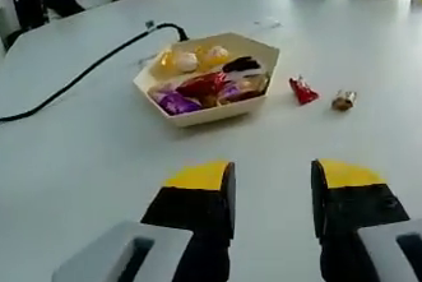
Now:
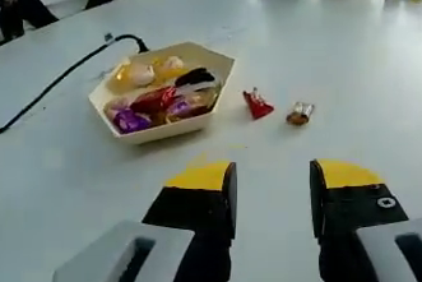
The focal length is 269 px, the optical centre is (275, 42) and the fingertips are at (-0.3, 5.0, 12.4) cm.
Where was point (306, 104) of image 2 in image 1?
[349, 92]
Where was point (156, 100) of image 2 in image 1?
[206, 84]
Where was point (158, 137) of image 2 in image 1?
[208, 119]
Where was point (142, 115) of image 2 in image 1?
[190, 99]
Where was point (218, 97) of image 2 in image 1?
[269, 82]
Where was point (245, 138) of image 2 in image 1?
[291, 122]
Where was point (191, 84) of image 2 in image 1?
[239, 71]
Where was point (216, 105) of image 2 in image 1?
[267, 89]
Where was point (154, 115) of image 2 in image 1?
[204, 99]
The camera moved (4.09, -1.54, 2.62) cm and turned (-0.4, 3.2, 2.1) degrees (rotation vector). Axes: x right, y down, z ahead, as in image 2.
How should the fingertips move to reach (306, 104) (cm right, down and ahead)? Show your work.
In image 1: (349, 92)
Lens distortion: too large to triangulate
Estimated depth ≈ 32.4 cm
Right of the camera = (x - centre x) · depth / focal length = (306 - 275) · 32.4 / 269 = 3.7 cm
Down from the camera = (y - centre y) · depth / focal length = (104 - 42) · 32.4 / 269 = 7.5 cm
Offset = (right, down, depth) - fingertips = (3.7, 7.5, 32.4) - (-0.3, 5.0, 12.4) = (4.0, 2.5, 20.0) cm
If I closed now, would that point be between the fingertips? no
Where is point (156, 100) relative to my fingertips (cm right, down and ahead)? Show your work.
In image 1: (206, 84)
Lens distortion: too large to triangulate
Estimated depth ≈ 29.7 cm
Right of the camera ≈ -14.5 cm
Down from the camera ≈ 6.9 cm
Offset = (right, down, depth) - fingertips = (-14.5, 6.9, 29.7) - (-0.3, 5.0, 12.4) = (-14.2, 1.9, 17.3) cm
If I closed now, would that point be between the fingertips? no
